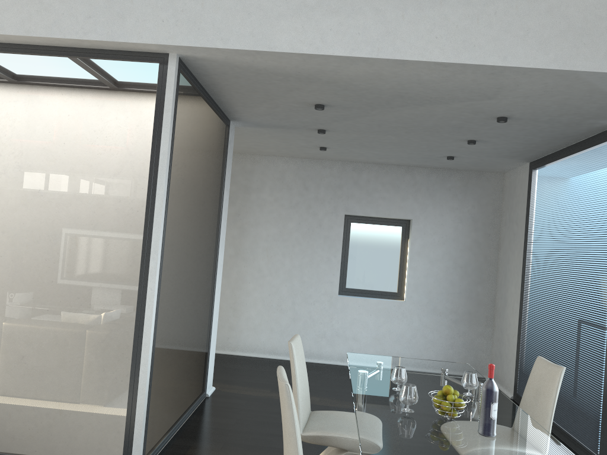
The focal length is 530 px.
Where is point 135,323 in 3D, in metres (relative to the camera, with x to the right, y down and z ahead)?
(-1.06, 0.61, 3.33)

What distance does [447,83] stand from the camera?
138 inches

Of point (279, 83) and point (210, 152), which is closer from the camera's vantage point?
point (279, 83)

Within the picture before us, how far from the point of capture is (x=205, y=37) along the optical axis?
10.6ft

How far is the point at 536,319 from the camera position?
5.52m

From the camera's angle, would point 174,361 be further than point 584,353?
No

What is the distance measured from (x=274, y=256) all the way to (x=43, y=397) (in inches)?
157

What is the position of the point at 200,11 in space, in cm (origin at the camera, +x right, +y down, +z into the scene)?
(-63, -133, 322)

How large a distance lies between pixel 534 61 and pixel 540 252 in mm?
2958

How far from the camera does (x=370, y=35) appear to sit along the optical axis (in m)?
3.16

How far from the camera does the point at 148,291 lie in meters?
3.33

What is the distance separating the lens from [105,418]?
332cm

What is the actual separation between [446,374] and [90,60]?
3.16 meters

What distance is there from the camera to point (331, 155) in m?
6.67

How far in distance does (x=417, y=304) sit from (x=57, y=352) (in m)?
4.72

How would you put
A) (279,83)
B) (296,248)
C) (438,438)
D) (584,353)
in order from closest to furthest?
(438,438) < (279,83) < (584,353) < (296,248)

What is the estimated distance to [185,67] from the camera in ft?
11.7

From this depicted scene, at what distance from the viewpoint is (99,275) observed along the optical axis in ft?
11.0

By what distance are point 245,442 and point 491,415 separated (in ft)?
7.27

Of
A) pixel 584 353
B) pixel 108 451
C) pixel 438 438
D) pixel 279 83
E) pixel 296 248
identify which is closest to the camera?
pixel 438 438

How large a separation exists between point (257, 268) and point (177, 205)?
3.47m

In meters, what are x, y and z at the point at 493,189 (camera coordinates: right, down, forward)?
(2.51, -0.50, 6.94)

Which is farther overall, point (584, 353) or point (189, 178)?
point (584, 353)
